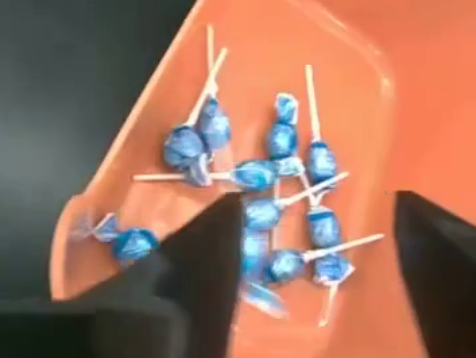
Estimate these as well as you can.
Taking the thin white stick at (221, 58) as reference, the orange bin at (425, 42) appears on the right side in the photo.
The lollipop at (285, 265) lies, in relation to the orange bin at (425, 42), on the left side of it in the image.
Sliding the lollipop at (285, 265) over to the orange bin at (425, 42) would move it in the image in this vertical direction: up.
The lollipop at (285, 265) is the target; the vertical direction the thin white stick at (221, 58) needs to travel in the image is down.
